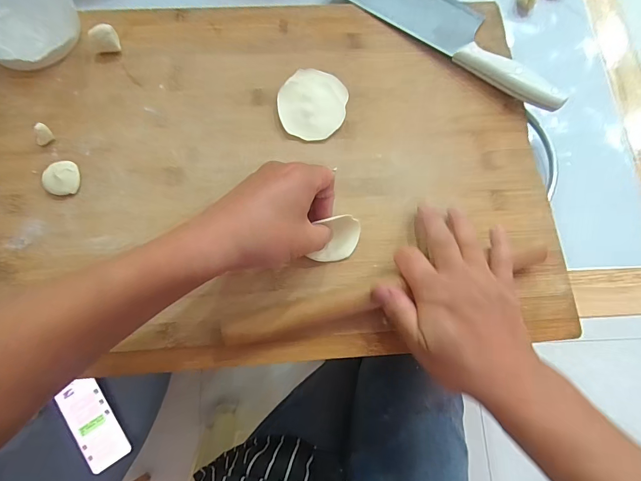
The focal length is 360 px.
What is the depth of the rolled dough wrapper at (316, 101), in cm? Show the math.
Edges: (311, 68), (311, 142)
True size ≈ 7.9 cm
Size in the image = 142 - 68 = 74 px
Distance from the camera = focal length × true size / size in the image = 360 × 7.9 / 74 = 38.4 cm
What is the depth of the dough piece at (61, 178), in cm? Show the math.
Edges: (41, 178), (81, 178)
True size ≈ 3.9 cm
Size in the image = 81 - 41 = 40 px
Distance from the camera = focal length × true size / size in the image = 360 × 3.9 / 40 = 35.1 cm
